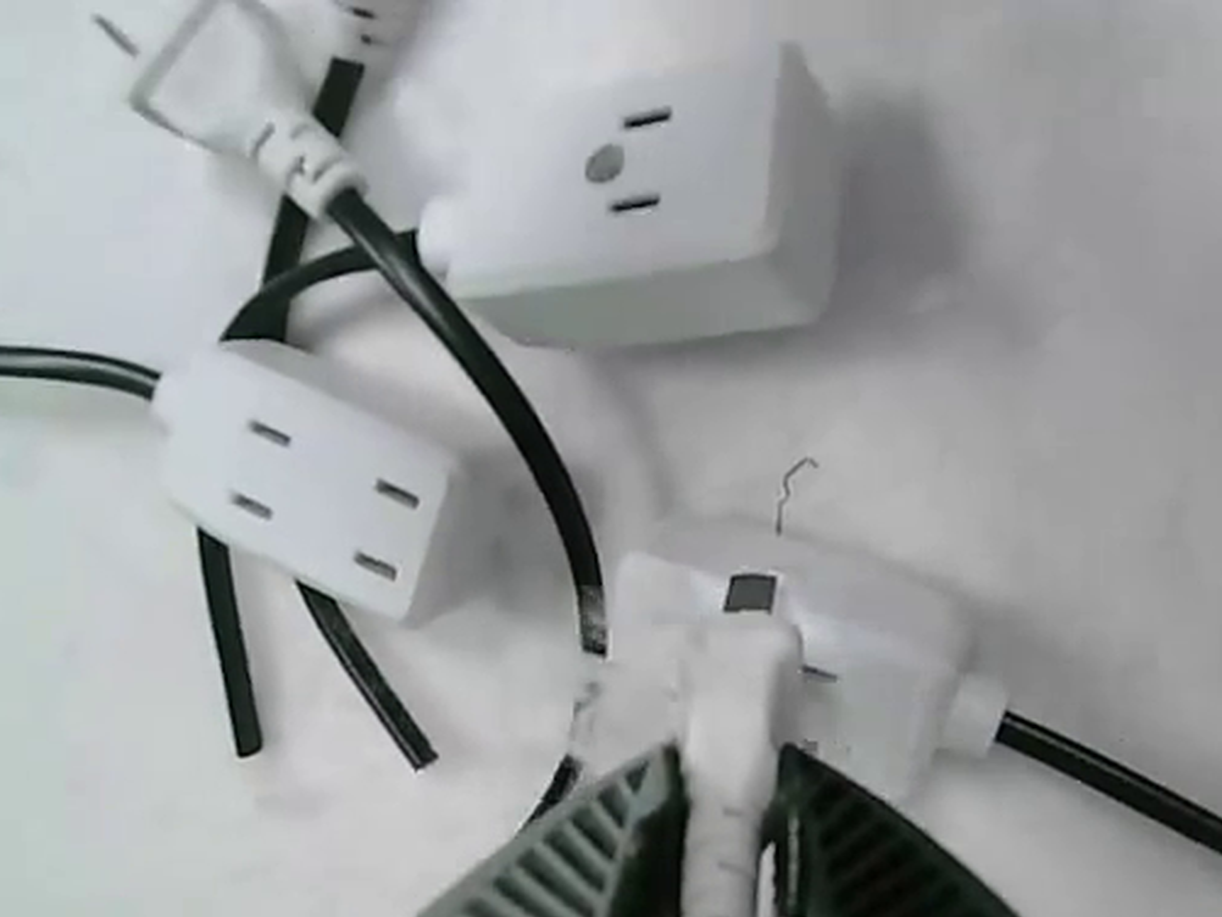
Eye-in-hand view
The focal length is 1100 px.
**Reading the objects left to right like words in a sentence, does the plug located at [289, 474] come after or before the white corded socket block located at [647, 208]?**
Before

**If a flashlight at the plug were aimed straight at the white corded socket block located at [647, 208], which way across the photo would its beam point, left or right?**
Right

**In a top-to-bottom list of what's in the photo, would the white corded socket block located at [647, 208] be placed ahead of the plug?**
Yes

